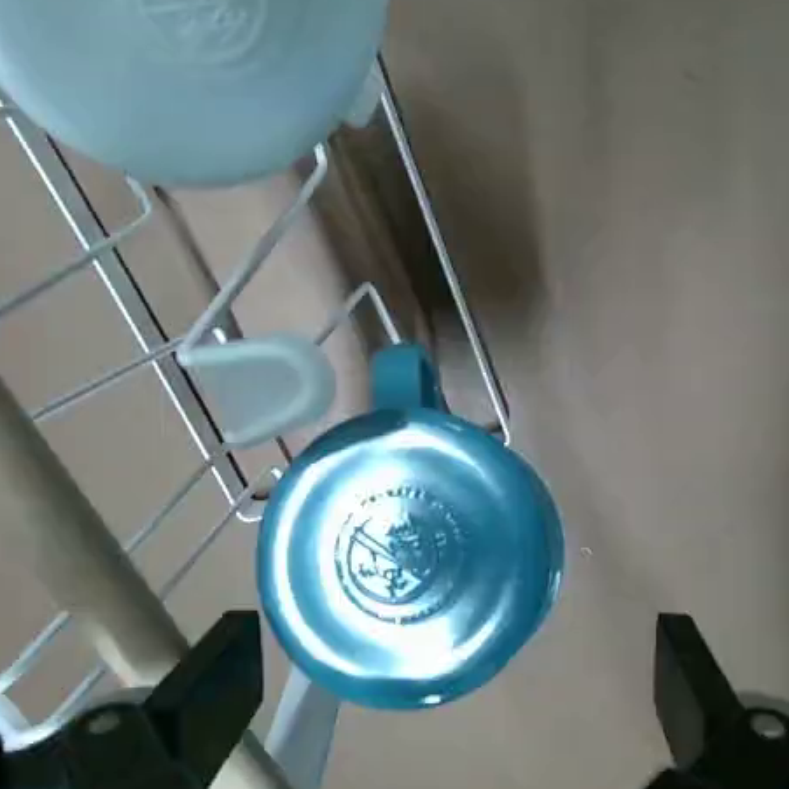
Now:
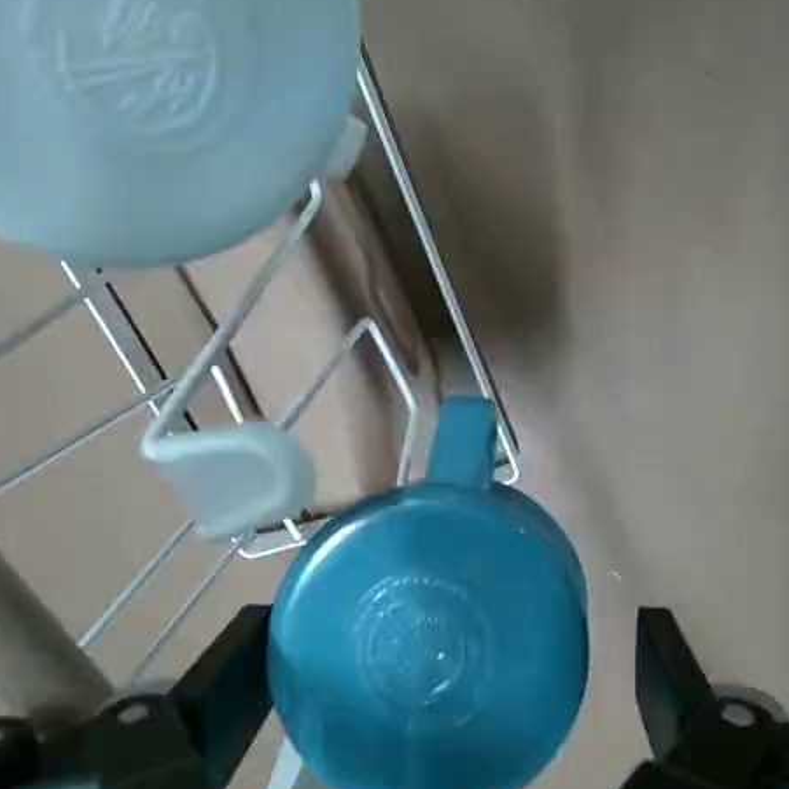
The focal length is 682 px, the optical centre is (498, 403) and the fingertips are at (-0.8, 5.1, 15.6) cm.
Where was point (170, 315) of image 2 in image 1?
[176, 276]
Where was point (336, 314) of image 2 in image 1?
[337, 281]
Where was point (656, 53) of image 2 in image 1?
[638, 48]
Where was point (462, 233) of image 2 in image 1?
[455, 207]
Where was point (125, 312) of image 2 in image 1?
[130, 277]
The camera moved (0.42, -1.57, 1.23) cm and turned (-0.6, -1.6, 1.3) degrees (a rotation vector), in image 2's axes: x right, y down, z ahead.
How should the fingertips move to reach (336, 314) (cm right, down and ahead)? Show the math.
In image 1: (337, 281)
Lens distortion: small
Without the rotation = (337, 281) rotated by (0.6, 1.6, -1.3) degrees = (354, 278)
Disparity in y = 278 − 314 = -36 px
Pixels from centre = 278 − 403 = -125 px
Depth = (focal length × move down − pixels from centre × move ahead) ÷ disparity = (682 × (-1.57) − (-125) × 1.23) ÷ (-36) = (-1070.74 − (-153.75)) ÷ (-36) = -916.99 ÷ (-36) = 25.5 cm
Right of the camera = (x − centre x) × depth ÷ focal length = (336 − 498) × 25.5 ÷ 682 = -6.1 cm
Down from the camera = (y − centre y) × depth ÷ focal length = (314 − 403) × 25.5 ÷ 682 = -3.3 cm
Offset = (right, down, depth) − fingertips = (-6.1, -3.3, 25.5) − (-0.8, 5.1, 15.6) = (-5.3, -8.4, 9.9) cm
Between the fingers? no
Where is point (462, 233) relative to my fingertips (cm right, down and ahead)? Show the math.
In image 1: (455, 207)
Lens distortion: small
Without the rotation = (455, 207) rotated by (0.6, 1.6, -1.3) degrees = (469, 200)
Disparity in y = 200 − 233 = -33 px
Pixels from centre = 200 − 403 = -203 px
Depth = (focal length × move down − pixels from centre × move ahead) ÷ disparity = (682 × (-1.57) − (-203) × 1.23) ÷ (-33) = (-1070.74 − (-249.69)) ÷ (-33) = -821.05 ÷ (-33) = 24.9 cm
Right of the camera = (x − centre x) × depth ÷ focal length = (462 − 498) × 24.9 ÷ 682 = -1.3 cm
Down from the camera = (y − centre y) × depth ÷ focal length = (233 − 403) × 24.9 ÷ 682 = -6.2 cm
Offset = (right, down, depth) − fingertips = (-1.3, -6.2, 24.9) − (-0.8, 5.1, 15.6) = (-0.5, -11.3, 9.3) cm
Between the fingers? no
